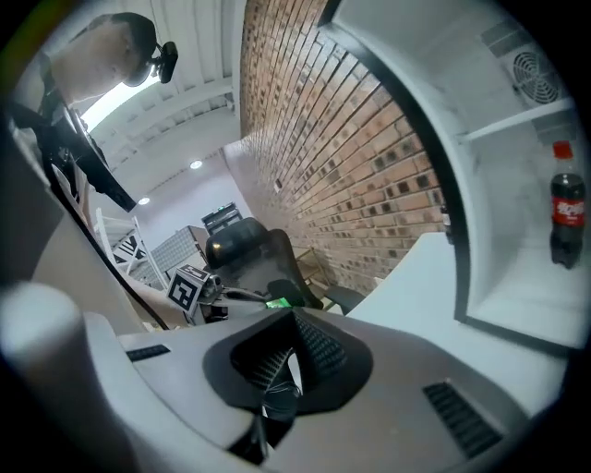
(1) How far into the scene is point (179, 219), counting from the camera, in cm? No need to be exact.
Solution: 481 centimeters from the camera.
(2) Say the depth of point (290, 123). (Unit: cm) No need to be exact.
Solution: Looks like 73 centimeters.
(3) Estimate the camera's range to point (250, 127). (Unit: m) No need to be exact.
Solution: It's roughly 1.27 meters from the lens.
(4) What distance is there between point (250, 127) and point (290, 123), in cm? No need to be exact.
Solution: 86 centimeters or so.
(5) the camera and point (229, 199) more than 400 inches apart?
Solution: Nope
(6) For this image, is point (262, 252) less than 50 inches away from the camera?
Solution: Yep
